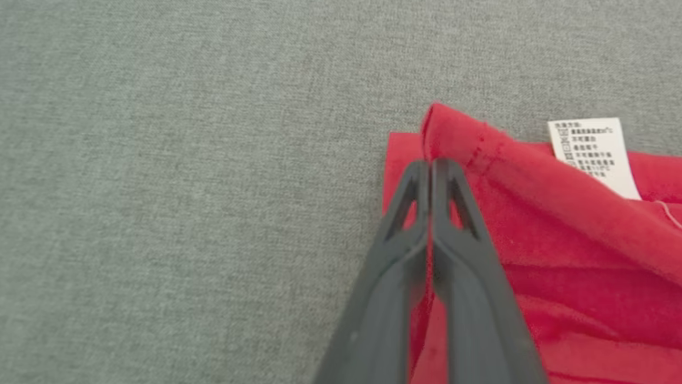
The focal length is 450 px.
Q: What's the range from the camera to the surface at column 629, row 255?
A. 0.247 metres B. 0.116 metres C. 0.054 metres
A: B
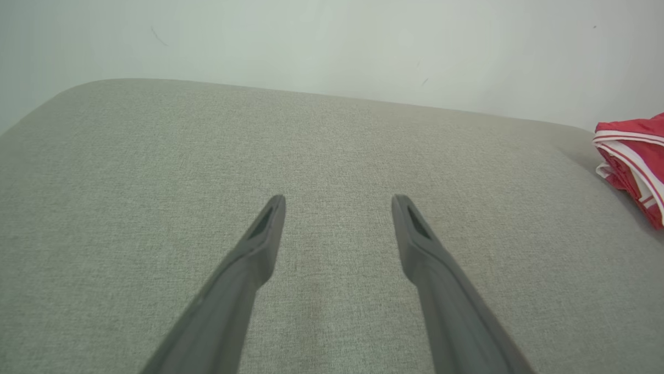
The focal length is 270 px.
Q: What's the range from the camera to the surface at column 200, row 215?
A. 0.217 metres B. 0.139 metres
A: A
